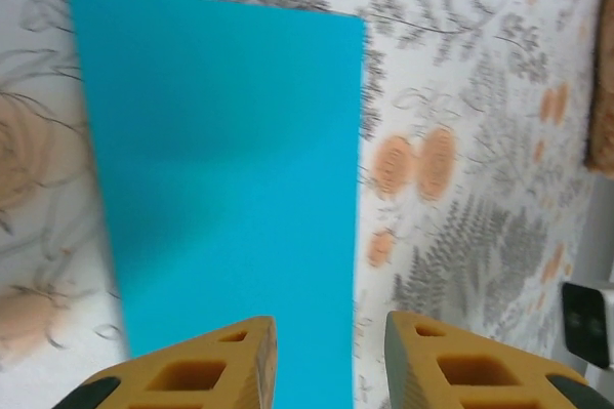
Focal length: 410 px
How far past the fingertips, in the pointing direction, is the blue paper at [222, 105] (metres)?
0.041 m
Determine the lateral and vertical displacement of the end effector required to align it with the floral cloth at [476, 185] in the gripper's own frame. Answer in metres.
right by 0.094 m, down by 0.040 m
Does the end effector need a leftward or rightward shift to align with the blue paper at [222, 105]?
left
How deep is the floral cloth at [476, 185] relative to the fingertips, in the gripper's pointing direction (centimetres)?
16.3 cm
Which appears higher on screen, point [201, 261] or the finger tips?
point [201, 261]
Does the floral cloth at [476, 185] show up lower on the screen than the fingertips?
no
